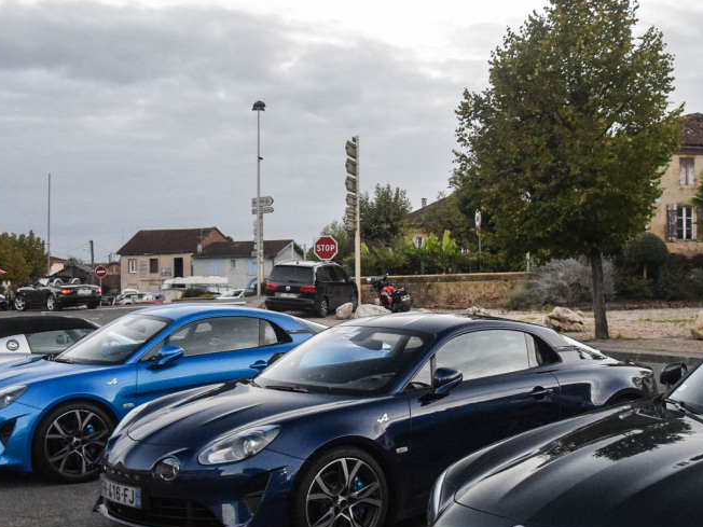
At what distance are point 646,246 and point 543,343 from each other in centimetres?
3097

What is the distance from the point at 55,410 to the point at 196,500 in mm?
2900

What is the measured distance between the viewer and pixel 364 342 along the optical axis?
6.50m

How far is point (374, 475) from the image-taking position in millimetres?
5533

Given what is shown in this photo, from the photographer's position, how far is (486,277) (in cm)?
3542

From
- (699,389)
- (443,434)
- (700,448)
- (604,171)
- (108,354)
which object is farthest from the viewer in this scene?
(604,171)

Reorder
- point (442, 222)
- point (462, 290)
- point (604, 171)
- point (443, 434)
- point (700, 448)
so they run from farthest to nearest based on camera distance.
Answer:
point (442, 222) > point (462, 290) > point (604, 171) > point (443, 434) > point (700, 448)

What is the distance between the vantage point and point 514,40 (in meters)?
22.2

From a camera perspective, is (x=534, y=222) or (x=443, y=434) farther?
(x=534, y=222)

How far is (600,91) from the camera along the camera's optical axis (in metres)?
21.1

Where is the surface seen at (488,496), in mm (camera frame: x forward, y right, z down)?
(3791, 548, 930)

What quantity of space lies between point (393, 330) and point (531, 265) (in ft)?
106

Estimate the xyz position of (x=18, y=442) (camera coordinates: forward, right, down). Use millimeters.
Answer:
(7607, -2483, 1358)

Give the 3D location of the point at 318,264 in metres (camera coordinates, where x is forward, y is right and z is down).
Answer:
(32.17, -1.03, 0.05)

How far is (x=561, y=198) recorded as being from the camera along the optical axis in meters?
20.8

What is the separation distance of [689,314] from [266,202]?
16.0 metres

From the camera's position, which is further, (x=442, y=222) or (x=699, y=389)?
(x=442, y=222)

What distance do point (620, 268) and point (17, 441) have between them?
31276mm

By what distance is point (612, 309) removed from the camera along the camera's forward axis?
1230 inches

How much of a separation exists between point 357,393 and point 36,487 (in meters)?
3.20

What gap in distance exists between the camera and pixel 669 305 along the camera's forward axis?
1269 inches

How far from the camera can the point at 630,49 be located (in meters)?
21.0

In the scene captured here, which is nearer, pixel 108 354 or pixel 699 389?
pixel 699 389
